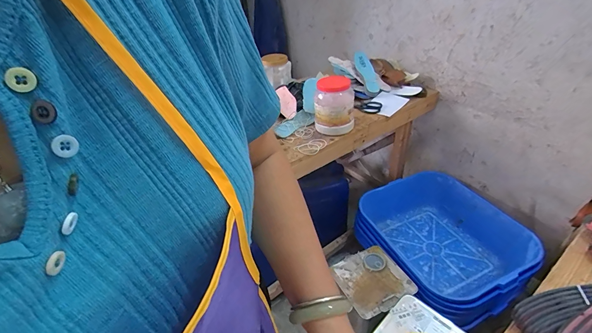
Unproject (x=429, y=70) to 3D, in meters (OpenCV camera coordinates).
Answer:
(0.612, -0.441, 1.419)

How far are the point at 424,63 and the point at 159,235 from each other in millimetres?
1532

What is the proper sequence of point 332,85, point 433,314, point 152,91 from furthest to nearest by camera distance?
1. point 332,85
2. point 433,314
3. point 152,91

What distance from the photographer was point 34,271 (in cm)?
12.7

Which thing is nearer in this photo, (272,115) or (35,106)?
(35,106)

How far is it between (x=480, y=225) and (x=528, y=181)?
0.26m

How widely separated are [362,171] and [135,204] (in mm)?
1664

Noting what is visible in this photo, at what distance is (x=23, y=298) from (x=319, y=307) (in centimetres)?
26.3

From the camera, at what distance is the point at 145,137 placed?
161 mm

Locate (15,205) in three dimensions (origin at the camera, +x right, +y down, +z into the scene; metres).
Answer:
(-0.121, 0.017, 0.133)

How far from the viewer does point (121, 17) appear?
0.517 ft

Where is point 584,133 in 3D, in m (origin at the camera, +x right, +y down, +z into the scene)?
(0.935, -0.107, 1.001)

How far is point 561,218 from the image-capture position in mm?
1150

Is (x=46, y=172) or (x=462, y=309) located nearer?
(x=46, y=172)

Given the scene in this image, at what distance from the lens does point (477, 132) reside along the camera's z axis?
1318 millimetres

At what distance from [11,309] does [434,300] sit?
3.742 ft

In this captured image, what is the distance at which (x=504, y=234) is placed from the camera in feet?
4.13

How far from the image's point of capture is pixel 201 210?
180mm

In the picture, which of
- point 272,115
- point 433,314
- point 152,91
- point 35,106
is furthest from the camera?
point 433,314

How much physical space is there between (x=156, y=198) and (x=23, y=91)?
73 mm

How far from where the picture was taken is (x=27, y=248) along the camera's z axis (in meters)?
0.13

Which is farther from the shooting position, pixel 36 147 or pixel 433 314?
pixel 433 314

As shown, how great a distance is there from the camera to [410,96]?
4.431 feet
